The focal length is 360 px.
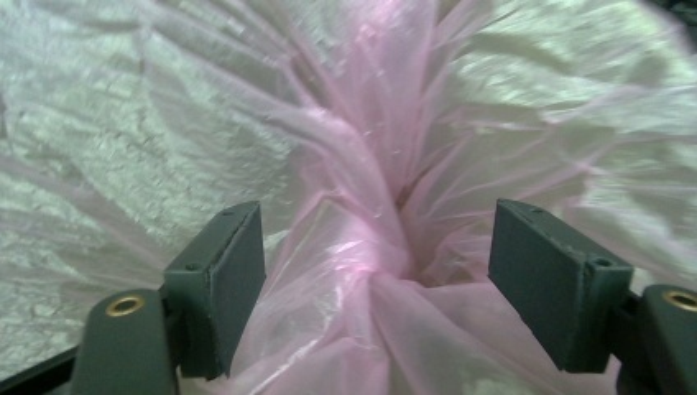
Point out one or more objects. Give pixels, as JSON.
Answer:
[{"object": "pink bag", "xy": [362, 165]}]

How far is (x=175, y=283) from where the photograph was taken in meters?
0.065

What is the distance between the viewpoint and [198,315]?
0.067 m

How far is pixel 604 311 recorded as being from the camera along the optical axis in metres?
0.068

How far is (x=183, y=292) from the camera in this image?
0.215ft

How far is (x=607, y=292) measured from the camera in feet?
0.218
